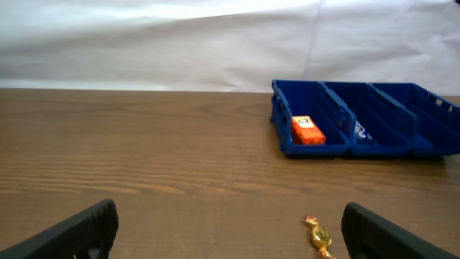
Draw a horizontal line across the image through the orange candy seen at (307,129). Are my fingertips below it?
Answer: yes
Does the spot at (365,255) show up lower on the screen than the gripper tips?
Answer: yes
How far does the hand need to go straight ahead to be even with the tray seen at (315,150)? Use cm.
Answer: 25.1 cm
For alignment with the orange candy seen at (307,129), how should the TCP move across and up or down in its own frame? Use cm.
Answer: right by 11.7 cm, down by 9.4 cm
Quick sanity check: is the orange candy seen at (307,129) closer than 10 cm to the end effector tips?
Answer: no
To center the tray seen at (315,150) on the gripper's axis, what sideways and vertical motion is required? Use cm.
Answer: right by 12.7 cm, down by 11.7 cm
